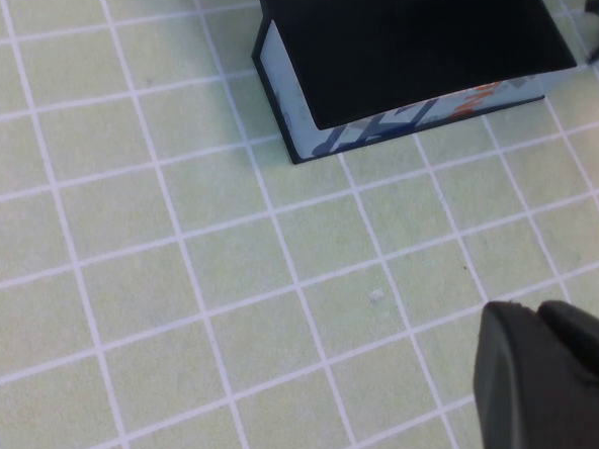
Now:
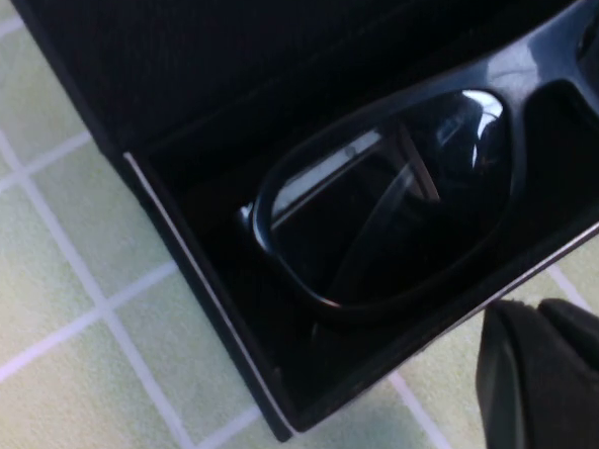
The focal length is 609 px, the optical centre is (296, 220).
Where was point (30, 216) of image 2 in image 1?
[199, 32]
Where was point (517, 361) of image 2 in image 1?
on the gripper
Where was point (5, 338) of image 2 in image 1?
[178, 77]
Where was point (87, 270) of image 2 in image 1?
[220, 63]
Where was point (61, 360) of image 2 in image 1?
[201, 94]
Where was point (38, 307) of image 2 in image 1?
[195, 70]
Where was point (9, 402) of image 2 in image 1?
[174, 102]
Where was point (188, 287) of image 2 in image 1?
[263, 85]
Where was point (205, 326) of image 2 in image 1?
[267, 102]
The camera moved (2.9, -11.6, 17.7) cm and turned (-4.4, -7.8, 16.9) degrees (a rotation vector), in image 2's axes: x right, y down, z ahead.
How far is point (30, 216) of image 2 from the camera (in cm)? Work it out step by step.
Same point in image 1: (199, 32)
Lens distortion: small
Without the rotation = (199, 32) rotated by (4.4, 7.8, -16.9) degrees = (223, 9)
Disparity in y = 9 - 216 = -207 px
Pixels from centre = 9 - 220 = -211 px
Depth = (focal length * move down - pixels from centre * move ahead) / disparity = (609 * (-11.6) - (-211) * 17.7) / (-207) = (-7064.4 - (-3734.7)) / (-207) = -3329.7 / (-207) = 16.1 cm
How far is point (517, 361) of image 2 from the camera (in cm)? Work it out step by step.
Same point in image 1: it moves with the camera, so can't triangulate
Estimated depth ~ 8.6 cm
